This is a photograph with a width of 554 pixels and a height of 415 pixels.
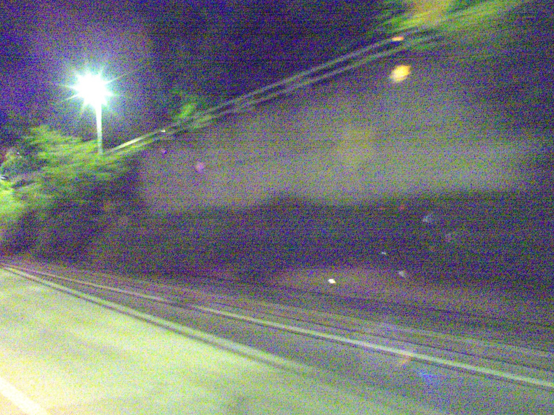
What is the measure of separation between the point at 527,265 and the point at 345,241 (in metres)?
2.22

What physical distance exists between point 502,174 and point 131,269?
24.2 ft

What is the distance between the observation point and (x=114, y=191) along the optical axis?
36.4 feet

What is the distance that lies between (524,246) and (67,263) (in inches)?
422

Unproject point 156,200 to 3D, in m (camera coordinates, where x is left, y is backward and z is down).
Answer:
(3.41, -10.90, -0.20)

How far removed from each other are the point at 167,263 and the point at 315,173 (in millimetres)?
3515

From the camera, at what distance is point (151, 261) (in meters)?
8.44

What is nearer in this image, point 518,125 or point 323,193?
point 518,125

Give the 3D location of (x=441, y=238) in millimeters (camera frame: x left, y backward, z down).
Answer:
(-2053, -5258, 383)

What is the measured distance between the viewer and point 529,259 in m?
4.67

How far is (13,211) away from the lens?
1497 cm

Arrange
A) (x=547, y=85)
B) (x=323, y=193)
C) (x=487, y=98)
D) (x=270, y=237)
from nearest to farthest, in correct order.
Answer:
1. (x=547, y=85)
2. (x=487, y=98)
3. (x=270, y=237)
4. (x=323, y=193)

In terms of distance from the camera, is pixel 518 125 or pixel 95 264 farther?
pixel 95 264

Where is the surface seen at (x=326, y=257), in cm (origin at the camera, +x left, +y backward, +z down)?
(-76, -633, 77)

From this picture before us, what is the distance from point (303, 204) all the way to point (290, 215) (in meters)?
0.29

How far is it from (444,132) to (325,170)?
2.10 meters

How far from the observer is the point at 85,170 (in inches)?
475

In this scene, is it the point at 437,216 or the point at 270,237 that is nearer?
the point at 437,216

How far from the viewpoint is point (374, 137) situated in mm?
6987

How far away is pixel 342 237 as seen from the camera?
606 centimetres

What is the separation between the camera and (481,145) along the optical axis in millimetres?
6094

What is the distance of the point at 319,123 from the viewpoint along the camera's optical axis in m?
7.73

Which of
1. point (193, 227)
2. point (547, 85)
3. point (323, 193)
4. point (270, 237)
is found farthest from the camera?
point (193, 227)
